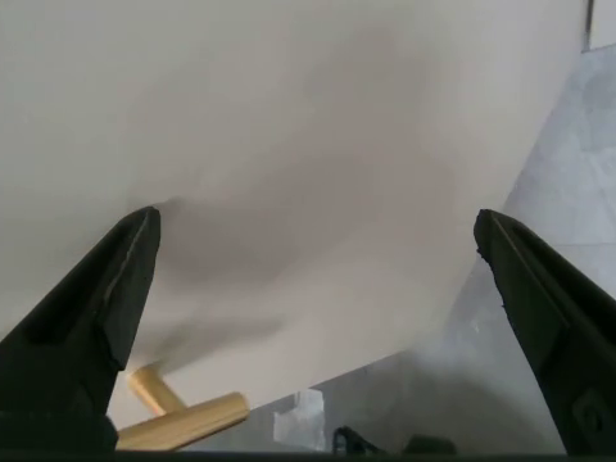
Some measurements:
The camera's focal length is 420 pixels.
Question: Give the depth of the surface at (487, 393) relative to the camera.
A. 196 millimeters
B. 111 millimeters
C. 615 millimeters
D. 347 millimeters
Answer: C.

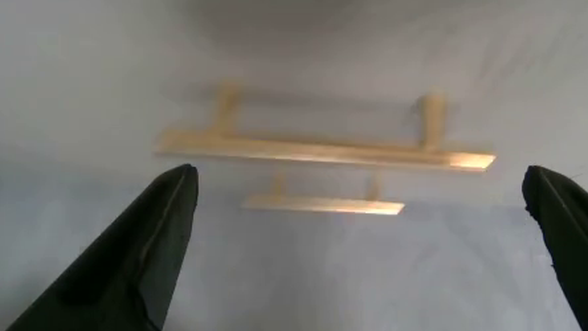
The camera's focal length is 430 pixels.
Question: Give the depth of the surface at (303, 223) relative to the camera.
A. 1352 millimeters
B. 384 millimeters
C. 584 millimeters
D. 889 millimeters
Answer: C.

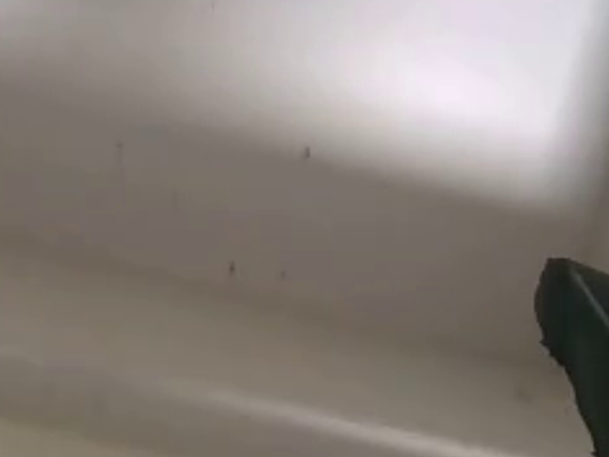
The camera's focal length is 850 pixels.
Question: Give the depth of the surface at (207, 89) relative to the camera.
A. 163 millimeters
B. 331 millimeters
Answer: B.

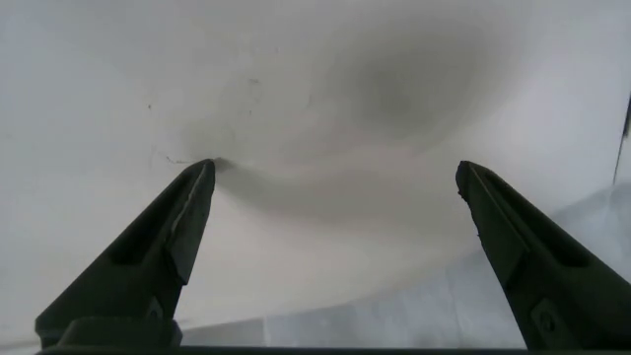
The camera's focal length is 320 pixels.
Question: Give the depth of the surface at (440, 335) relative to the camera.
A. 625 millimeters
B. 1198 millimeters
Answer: A.

